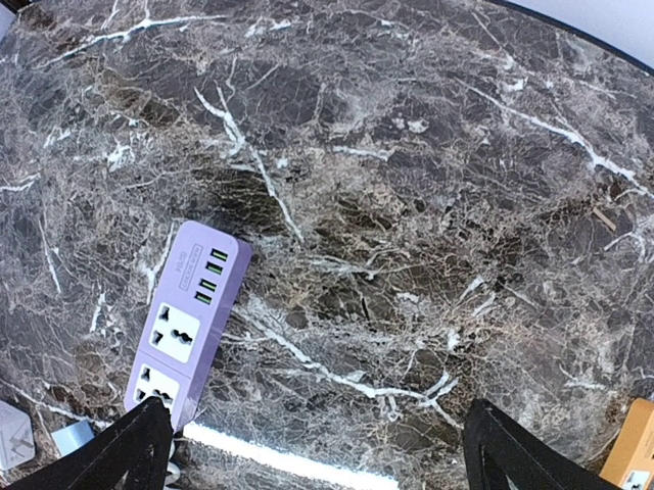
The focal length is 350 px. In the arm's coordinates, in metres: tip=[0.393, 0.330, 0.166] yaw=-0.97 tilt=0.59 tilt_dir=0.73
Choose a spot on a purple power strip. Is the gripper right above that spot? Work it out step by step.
Purple power strip: pixel (207, 262)
Going straight down, the gripper lands at: (337, 347)
Gap right in the image ~ -0.086 m
Gap up in the image ~ 0.059 m
Image right, in the arm's axes = (cos(yaw), sin(yaw)) = (cos(-0.97), sin(-0.97)) = (0.565, -0.825)
Image up, in the arm's axes = (-sin(yaw), cos(yaw)) = (0.825, 0.565)
Move = gap right * image right + gap up * image up = -0.086 * (0.565, -0.825) + 0.059 * (0.825, 0.565) = (0.000, 0.104) m
Target = tip + move = (0.393, 0.330) + (0.000, 0.104) = (0.393, 0.434) m
Distance to move = sqrt(0.000**2 + 0.104**2) = 0.104 m
Lined up (within 0.02 m)? 0.104 >= 0.02, so no
